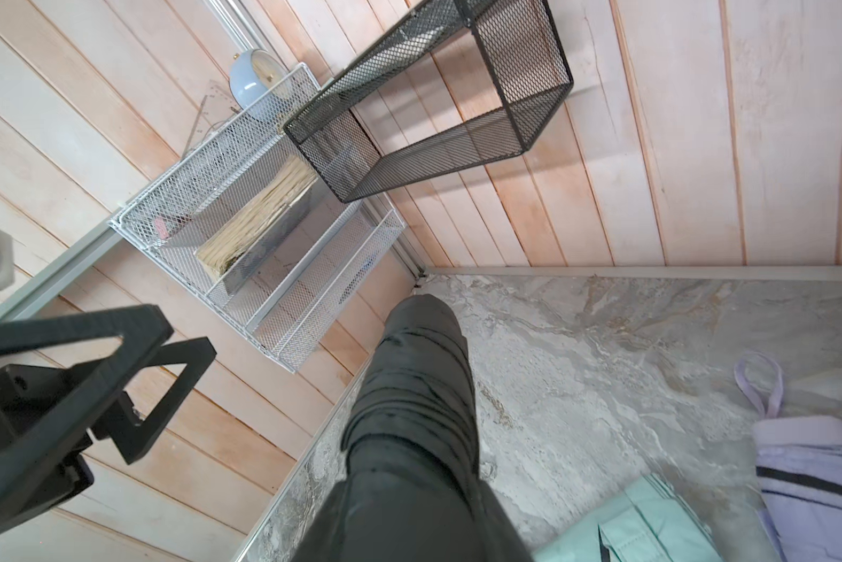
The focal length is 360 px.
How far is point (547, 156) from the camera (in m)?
0.501
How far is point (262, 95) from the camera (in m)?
0.527
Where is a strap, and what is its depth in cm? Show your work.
Pixel: (770, 413)
Edge pixels: (746, 396), (781, 369)
Apparent size = √((781 − 746)² + (396 − 369)²) = 44 px
Real size ≈ 3.9 cm
Depth = focal length × real size / apparent size = 360 × 3.9 / 44 = 31.9 cm
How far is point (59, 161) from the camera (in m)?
0.497
